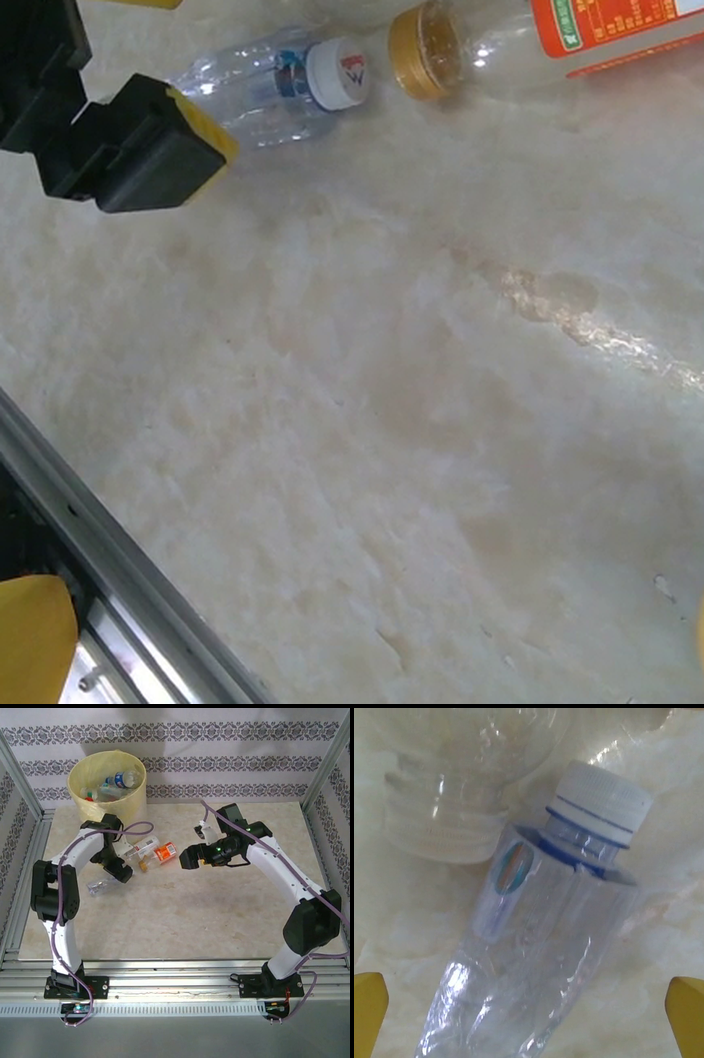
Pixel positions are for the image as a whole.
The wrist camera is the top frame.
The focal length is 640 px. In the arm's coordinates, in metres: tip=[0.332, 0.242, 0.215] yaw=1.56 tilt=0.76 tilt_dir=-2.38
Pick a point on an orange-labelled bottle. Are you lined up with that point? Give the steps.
Orange-labelled bottle: at (625, 5)
Where the gripper would land, going straight down: (651, 479)
Gap right in the picture ≈ 0.007 m (measured parallel to the ground, though from here the point appears left of the landing spot)
Gap up in the picture ≈ 0.171 m
Picture right, in the arm's axes = (cos(yaw), sin(yaw)) = (cos(1.56), sin(1.56)) = (0.011, 1.000)
Picture up, in the arm's axes = (-sin(yaw), cos(yaw)) = (-1.000, 0.011)
Move = gap right × picture right + gap up × picture up = 0.007 × (0.011, 1.000) + 0.171 × (-1.000, 0.011) = (-0.171, 0.009) m
Target = tip + move = (0.332, 0.242) + (-0.171, 0.009) = (0.161, 0.251) m
Distance to move = √((-0.171)² + 0.009²) = 0.171 m
Lined up (within 0.02 m)? 0.171 ≥ 0.02, so no
